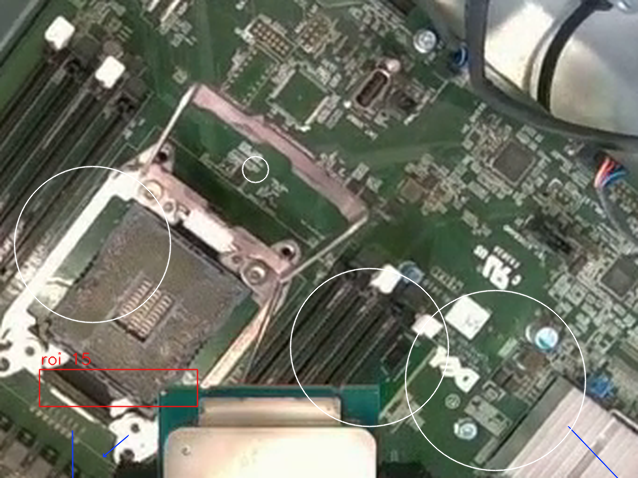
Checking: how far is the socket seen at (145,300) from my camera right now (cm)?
Roughly 26.0 cm from the viewpoint.
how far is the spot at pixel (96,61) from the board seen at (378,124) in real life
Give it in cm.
Close to 10.1 cm.
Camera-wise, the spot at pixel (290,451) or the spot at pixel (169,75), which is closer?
Going with the spot at pixel (290,451).
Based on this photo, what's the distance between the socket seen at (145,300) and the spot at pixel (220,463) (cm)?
Approximately 12.6 cm.
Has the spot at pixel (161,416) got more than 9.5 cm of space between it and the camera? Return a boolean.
true
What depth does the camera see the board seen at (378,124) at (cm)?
The board seen at (378,124) sits about 26.6 cm away.
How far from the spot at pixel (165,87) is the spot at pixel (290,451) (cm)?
Roughly 15.2 cm in a straight line.
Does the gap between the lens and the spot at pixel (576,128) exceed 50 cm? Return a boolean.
false
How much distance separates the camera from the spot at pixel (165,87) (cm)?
Somewhere near 25.4 cm.
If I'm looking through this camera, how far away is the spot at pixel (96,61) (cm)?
It's 24.0 cm away.
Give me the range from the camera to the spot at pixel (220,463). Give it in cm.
I'd say 14.3 cm.
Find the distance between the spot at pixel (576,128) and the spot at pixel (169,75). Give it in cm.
Estimated: 14.3 cm.
